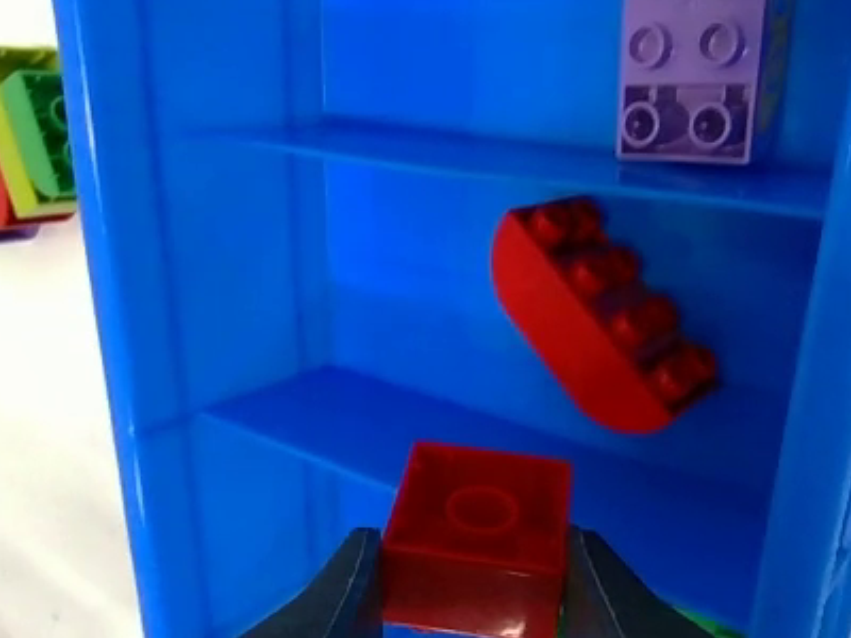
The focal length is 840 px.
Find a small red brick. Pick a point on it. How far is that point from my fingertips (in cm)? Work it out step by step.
Where the fingertips would meet: pixel (476, 549), depth ≈ 14.9 cm
Small red brick: pixel (477, 534), depth ≈ 14.3 cm
Forward = object depth - fingertip depth = 14.3 - 14.9 = -0.6 cm
Right of the fingertips ≈ 0.0 cm
Down from the fingertips ≈ -0.3 cm
Straight-line distance = sqrt(forward^2 + right^2 + down^2) = sqrt((-0.6)^2 + 0.0^2 + (-0.3)^2) = 0.7 cm
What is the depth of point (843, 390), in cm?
12.1
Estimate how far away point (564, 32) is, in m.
0.212
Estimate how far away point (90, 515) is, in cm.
45.4
